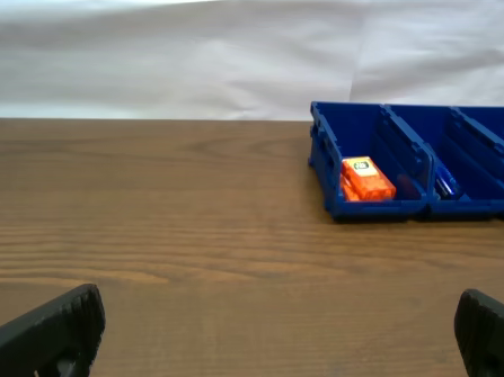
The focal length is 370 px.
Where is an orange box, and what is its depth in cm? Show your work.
Pixel: (371, 185)
Endpoints: (347, 159), (383, 200)
Apparent size = √((383 − 347)² + (200 − 159)²) = 55 px
Real size ≈ 6.0 cm
Depth = focal length × real size / apparent size = 370 × 6.0 / 55 = 40.4 cm
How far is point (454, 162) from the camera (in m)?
0.48
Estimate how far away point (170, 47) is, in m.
0.55
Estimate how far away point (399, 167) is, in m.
0.42
